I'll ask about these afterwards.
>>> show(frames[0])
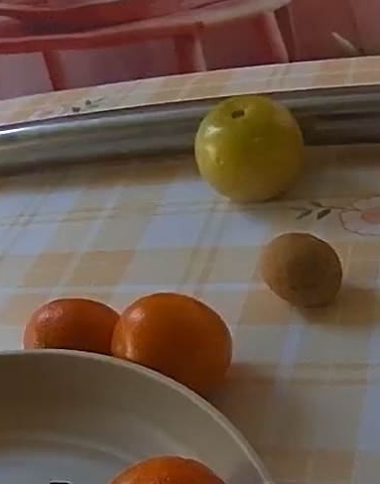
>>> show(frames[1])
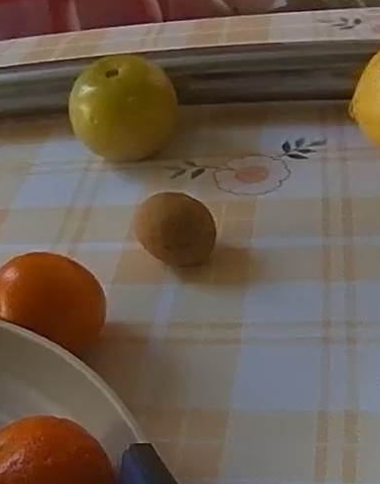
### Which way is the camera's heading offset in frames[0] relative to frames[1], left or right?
left

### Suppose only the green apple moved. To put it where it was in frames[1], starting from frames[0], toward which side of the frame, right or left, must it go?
left

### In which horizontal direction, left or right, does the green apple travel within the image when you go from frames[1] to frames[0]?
right

